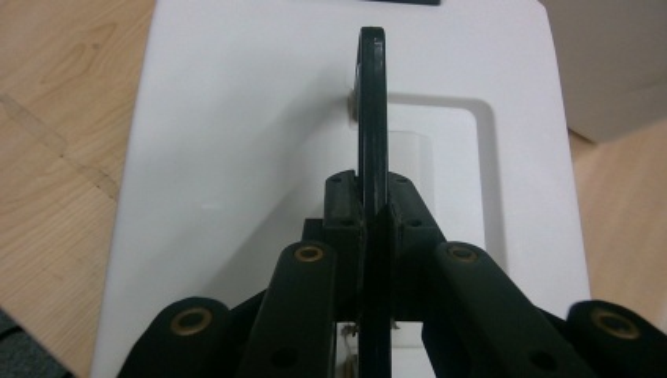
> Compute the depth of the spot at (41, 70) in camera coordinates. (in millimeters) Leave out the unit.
223
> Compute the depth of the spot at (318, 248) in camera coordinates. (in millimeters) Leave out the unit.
76
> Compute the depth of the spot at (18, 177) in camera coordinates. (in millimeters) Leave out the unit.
203
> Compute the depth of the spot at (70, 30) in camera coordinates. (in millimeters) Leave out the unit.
232
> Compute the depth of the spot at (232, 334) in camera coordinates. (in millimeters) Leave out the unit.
60
